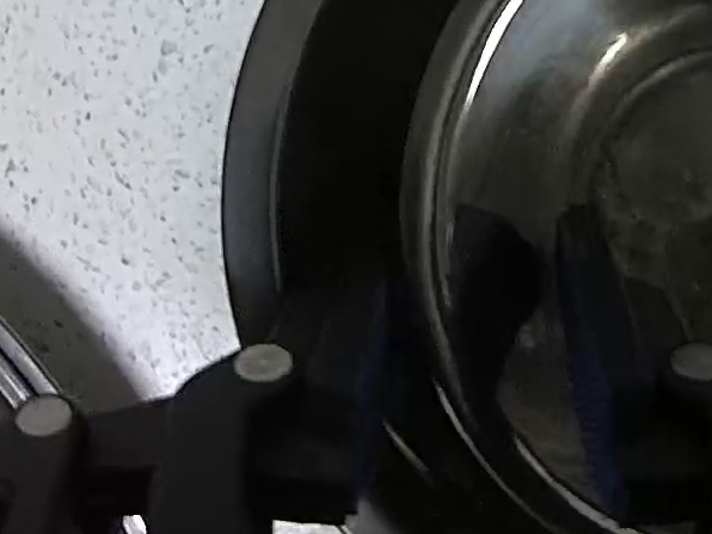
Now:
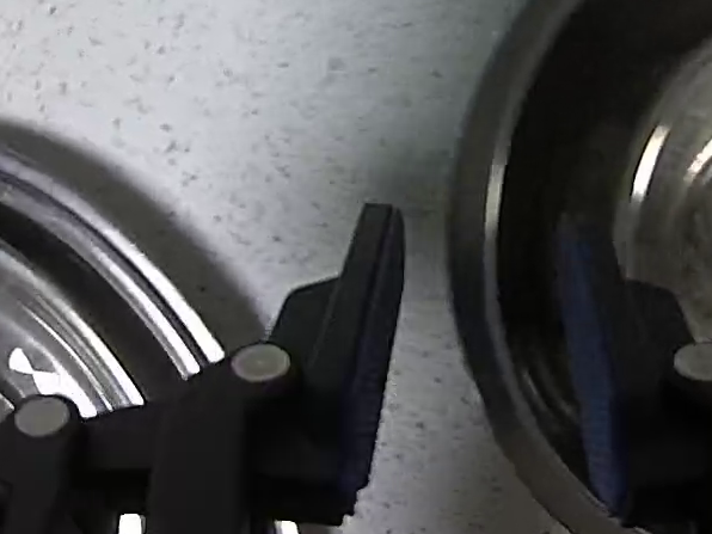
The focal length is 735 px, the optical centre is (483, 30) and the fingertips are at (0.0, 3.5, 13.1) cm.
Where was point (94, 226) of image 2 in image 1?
out of view
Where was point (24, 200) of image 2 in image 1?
out of view
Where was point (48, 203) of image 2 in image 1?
out of view
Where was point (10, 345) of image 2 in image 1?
out of view
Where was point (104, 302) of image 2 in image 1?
out of view
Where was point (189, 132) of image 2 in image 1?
[24, 149]
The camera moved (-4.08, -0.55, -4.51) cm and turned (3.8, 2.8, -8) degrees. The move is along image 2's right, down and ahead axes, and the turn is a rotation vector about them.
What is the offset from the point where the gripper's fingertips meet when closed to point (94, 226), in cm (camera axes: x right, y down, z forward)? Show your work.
Same point in image 1: out of view, so can't triangulate
Estimated depth: about 16.2 cm
Right of the camera: about -9.8 cm
Down from the camera: about 4.9 cm
From the fingertips = (right, down, depth) - fingertips = (-9.8, 4.9, 16.2) - (0.0, 3.5, 13.1) = (-9.8, 1.4, 3.1) cm
Between the fingers? no
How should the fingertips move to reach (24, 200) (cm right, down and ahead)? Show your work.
Same point in image 1: out of view, so can't triangulate
Estimated depth: about 15.8 cm
Right of the camera: about -11.7 cm
Down from the camera: about 4.3 cm
From the fingertips = (right, down, depth) - fingertips = (-11.7, 4.3, 15.8) - (0.0, 3.5, 13.1) = (-11.7, 0.8, 2.7) cm
Between the fingers? no
